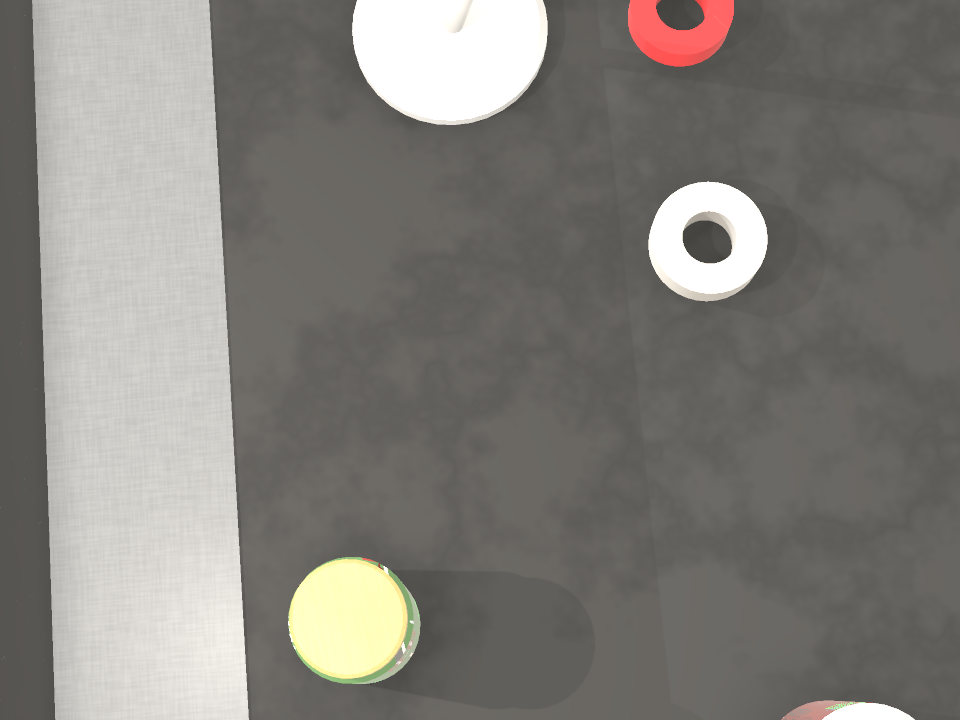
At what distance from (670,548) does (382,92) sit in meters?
0.321

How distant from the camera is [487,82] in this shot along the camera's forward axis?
0.969 m

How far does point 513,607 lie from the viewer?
3.037 feet

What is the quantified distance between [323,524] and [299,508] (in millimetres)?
17

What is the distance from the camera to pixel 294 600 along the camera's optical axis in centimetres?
81.6

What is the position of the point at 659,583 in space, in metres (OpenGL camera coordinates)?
(0.103, -0.129, -0.928)

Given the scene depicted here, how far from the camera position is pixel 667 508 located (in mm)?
936

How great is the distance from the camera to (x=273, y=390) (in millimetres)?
951

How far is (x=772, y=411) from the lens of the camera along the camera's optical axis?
3.108 feet

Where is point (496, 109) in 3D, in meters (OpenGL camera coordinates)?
(0.010, 0.151, -0.972)

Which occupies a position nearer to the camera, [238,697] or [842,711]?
[842,711]

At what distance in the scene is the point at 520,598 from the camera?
0.927 meters

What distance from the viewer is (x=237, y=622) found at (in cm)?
169.1

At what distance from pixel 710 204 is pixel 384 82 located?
20.8 cm

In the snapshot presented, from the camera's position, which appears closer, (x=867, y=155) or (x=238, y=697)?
(x=867, y=155)

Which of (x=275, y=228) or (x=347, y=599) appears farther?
(x=275, y=228)

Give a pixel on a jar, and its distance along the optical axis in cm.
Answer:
[353, 621], 81.3 cm

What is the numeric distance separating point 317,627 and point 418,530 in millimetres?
136
